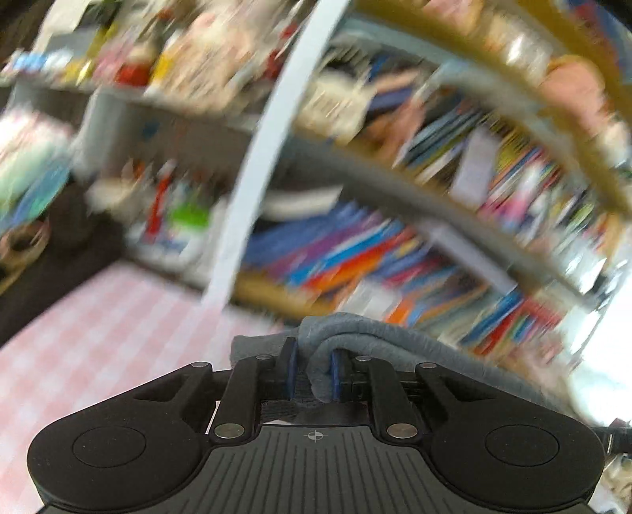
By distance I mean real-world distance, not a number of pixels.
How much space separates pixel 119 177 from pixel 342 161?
0.515 meters

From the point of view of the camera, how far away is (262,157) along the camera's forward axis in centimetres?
38.7

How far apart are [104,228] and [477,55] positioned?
2.216 ft

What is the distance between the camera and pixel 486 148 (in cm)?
44.7

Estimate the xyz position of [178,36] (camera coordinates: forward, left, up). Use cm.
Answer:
(31.5, 21.7, 37.0)

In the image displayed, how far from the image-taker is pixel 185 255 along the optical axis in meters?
0.506

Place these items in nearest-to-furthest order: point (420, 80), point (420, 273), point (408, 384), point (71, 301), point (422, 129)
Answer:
point (408, 384)
point (71, 301)
point (420, 80)
point (422, 129)
point (420, 273)

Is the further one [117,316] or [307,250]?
[307,250]

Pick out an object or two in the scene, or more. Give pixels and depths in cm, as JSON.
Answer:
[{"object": "pink checked tablecloth", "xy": [99, 336], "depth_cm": 30.2}]

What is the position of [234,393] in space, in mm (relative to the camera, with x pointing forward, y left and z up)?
(74, 23, -33)

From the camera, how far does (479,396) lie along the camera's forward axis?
0.071 m

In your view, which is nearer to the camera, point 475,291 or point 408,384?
point 408,384

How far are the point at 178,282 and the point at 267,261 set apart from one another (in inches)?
7.04

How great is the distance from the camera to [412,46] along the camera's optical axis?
33.2 cm

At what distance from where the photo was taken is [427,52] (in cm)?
33.5

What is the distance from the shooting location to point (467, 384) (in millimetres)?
77

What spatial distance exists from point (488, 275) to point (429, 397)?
1.493ft

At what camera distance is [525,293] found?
610 mm
